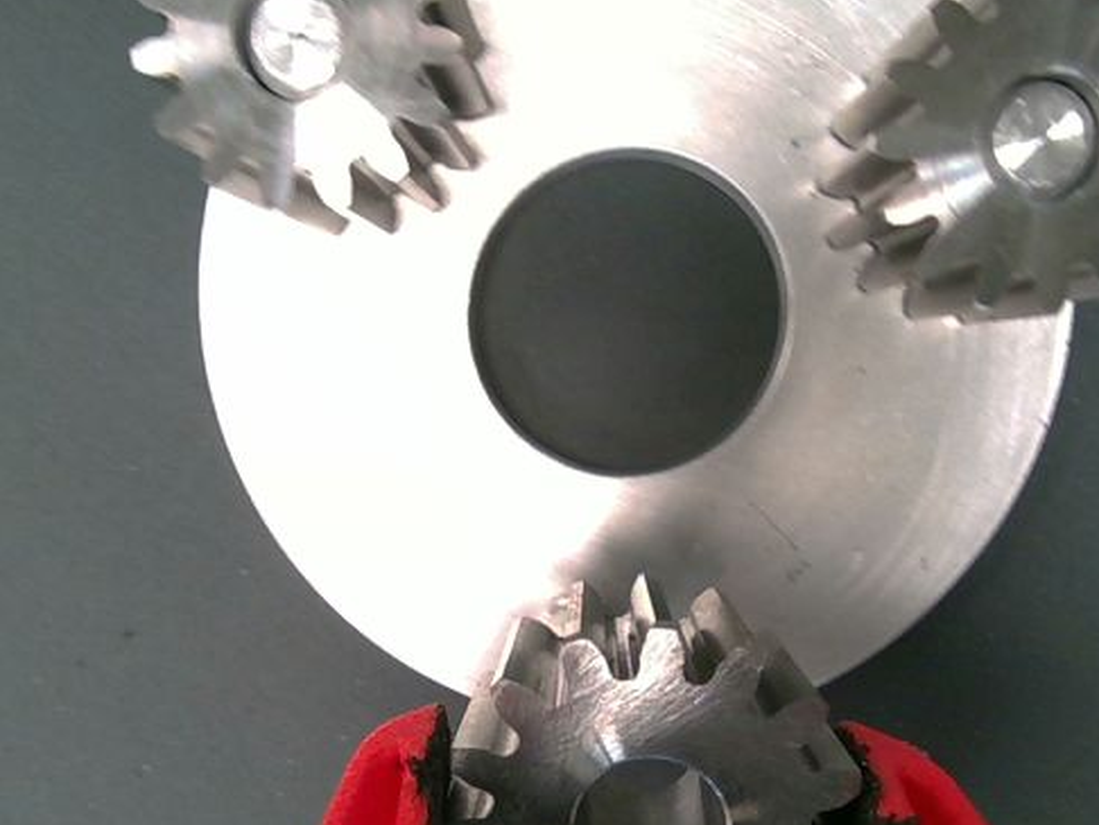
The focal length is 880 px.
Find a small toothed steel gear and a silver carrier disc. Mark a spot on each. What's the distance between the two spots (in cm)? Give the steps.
Small toothed steel gear: at (322, 100), depth ≈ 10.9 cm
Silver carrier disc: at (873, 466), depth ≈ 14.0 cm
Gap across the image ≈ 9.1 cm
Depth gap = 14.0 - 10.9 = 3.1 cm
Distance = √(gap across the image² + depth gap²) = √(9.1² + 3.1²) = 9.6 cm
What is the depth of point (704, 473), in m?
0.142
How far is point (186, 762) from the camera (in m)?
0.159
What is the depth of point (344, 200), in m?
0.113
